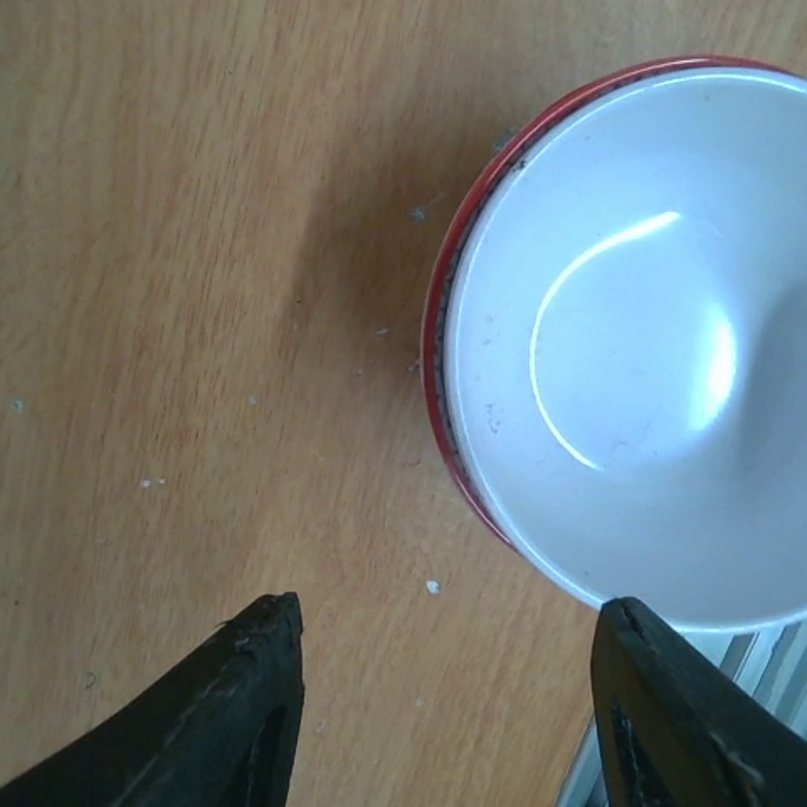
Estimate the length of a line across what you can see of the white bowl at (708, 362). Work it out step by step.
Real size ≈ 10.9 cm
Edges: (704, 69), (704, 627)
Apparent size = 627 - 69 = 558 px
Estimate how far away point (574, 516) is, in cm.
15.5
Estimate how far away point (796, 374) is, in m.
0.163
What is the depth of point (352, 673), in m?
0.215
